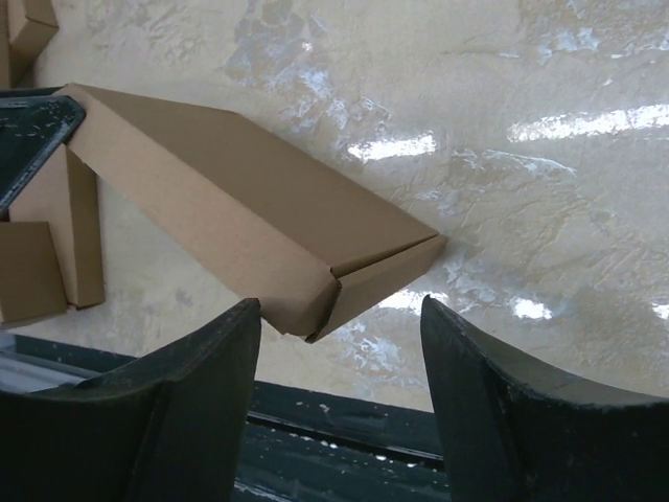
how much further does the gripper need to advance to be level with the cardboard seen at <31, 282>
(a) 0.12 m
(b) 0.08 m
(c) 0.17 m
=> c
